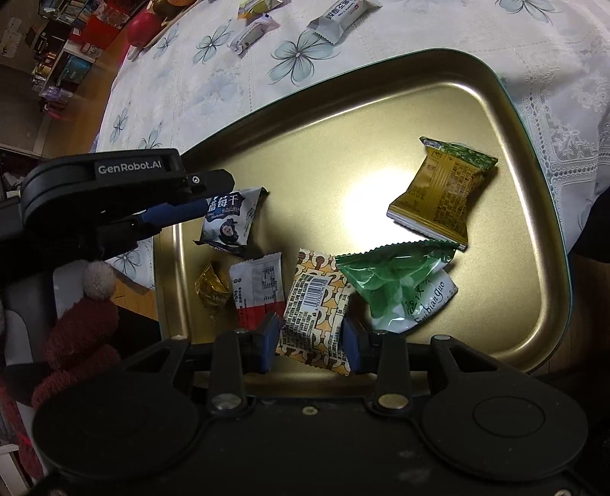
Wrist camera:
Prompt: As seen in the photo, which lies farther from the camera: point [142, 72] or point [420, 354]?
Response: point [142, 72]

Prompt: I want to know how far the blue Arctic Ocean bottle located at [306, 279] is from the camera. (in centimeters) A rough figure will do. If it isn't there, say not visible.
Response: not visible

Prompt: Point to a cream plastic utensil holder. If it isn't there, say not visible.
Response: not visible

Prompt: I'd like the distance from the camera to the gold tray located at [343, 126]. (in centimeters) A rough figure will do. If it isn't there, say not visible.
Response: 20

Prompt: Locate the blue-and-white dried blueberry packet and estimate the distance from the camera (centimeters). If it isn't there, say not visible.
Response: [230, 217], 21 centimetres

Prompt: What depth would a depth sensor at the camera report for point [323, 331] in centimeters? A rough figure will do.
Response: 13

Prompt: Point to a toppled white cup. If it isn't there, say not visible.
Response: not visible

